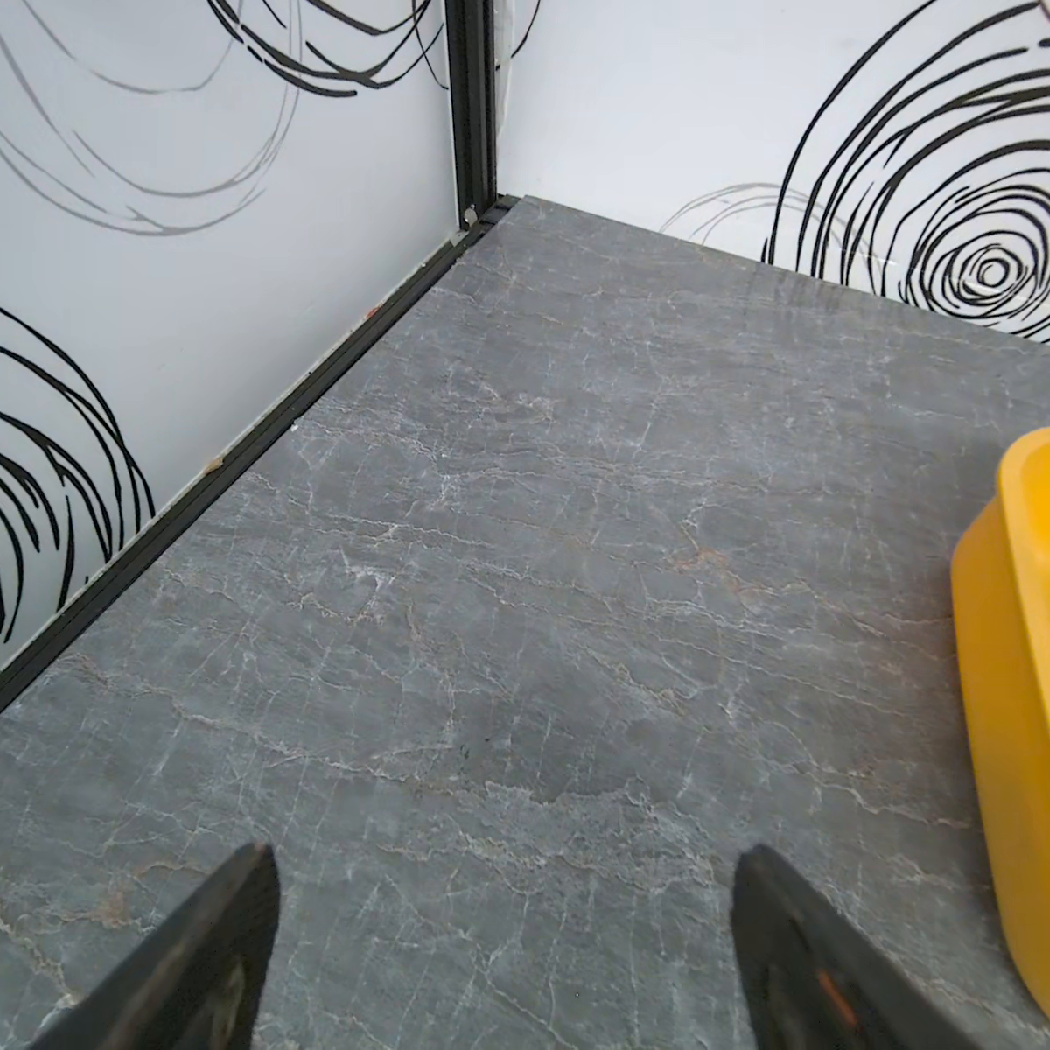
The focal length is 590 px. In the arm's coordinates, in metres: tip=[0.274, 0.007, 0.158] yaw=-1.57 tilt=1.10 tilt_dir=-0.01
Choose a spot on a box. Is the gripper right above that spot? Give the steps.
Box: pixel (1035, 637)
Spot straight below the gripper: (493, 936)
Gap right in the image ≈ 0.195 m
Gap up in the image ≈ 0.081 m
Image right, in the arm's axes = (cos(yaw), sin(yaw)) = (cos(-1.57), sin(-1.57)) = (0.001, -1.000)
Image up, in the arm's axes = (-sin(yaw), cos(yaw)) = (1.000, 0.001)
Move = gap right · image right + gap up · image up = 0.195 · (0.001, -1.000) + 0.081 · (1.000, 0.001) = (0.081, -0.195) m
Goal = tip + move = (0.274, 0.007) + (0.081, -0.195) = (0.355, -0.188) m
Distance to move = √(0.081² + (-0.195)²) = 0.211 m
Lined up (within 0.02 m)? 0.211 ≥ 0.02, so no
